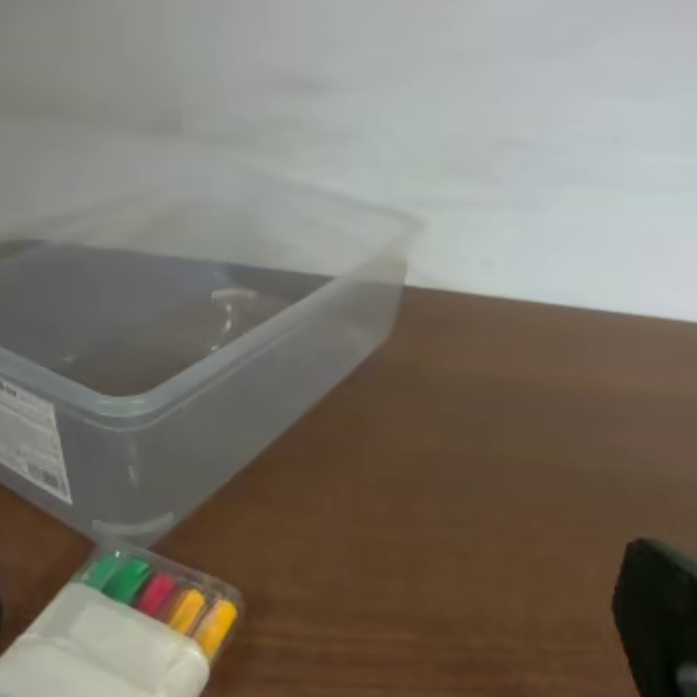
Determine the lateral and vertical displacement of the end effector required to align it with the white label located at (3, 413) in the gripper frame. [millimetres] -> 138 to the left; 84 down
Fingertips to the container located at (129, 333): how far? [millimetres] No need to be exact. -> 423
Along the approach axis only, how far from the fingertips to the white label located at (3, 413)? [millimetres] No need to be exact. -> 178
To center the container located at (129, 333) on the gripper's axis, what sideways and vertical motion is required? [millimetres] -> 137 to the left; 136 down
